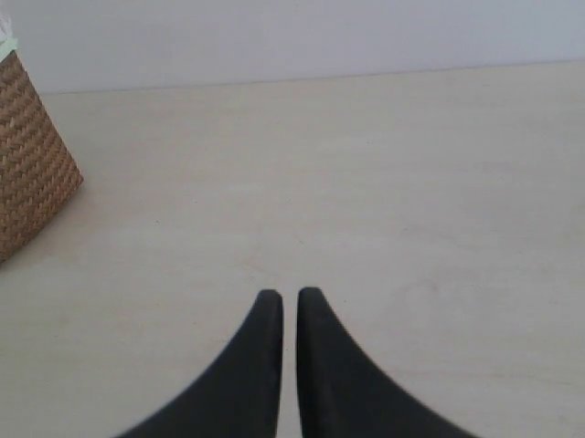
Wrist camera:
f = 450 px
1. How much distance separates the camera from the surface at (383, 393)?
approx. 0.071 meters
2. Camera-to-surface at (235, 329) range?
approx. 0.334 meters
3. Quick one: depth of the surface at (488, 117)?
approx. 0.512 meters
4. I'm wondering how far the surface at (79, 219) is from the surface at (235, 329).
approx. 0.245 meters
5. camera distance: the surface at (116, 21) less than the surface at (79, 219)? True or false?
false
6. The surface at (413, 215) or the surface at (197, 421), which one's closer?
the surface at (197, 421)
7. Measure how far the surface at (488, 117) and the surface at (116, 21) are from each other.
approx. 0.543 meters
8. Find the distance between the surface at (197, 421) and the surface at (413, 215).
approx. 0.360 meters
